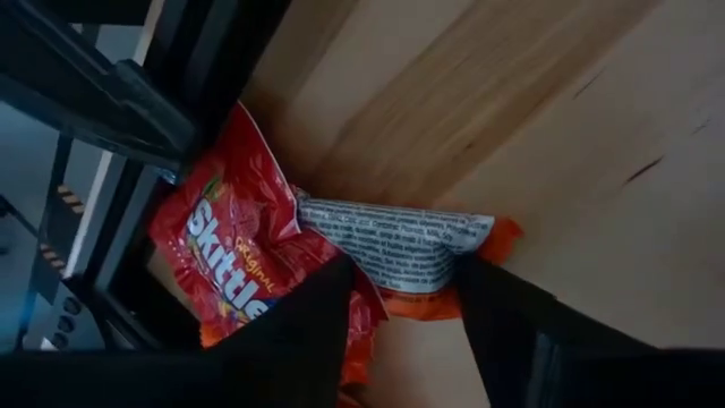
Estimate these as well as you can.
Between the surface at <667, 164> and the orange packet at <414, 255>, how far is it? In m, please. 0.057 m
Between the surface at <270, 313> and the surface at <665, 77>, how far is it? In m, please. 0.088 m
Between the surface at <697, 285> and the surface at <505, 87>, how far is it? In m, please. 0.062 m
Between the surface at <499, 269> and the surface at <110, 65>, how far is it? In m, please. 0.112 m
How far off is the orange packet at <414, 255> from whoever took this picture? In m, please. 0.092 m
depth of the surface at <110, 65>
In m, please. 0.094 m
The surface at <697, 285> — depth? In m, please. 0.082 m
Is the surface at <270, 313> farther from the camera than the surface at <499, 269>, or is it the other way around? the surface at <499, 269>
